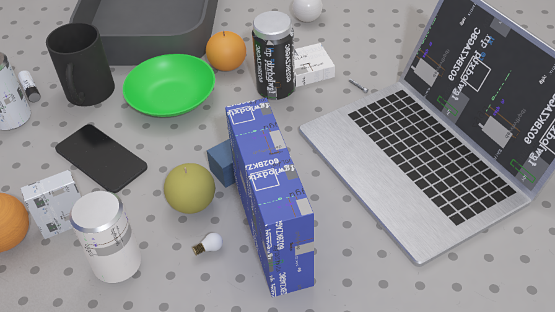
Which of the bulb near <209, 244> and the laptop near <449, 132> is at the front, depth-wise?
bulb
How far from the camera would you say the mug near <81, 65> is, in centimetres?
103.2
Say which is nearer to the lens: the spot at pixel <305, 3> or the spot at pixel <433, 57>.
spot at pixel <433, 57>
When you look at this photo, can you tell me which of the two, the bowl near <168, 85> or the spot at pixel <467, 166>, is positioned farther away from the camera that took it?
bowl near <168, 85>
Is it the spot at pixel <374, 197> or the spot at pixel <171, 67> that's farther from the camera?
spot at pixel <171, 67>
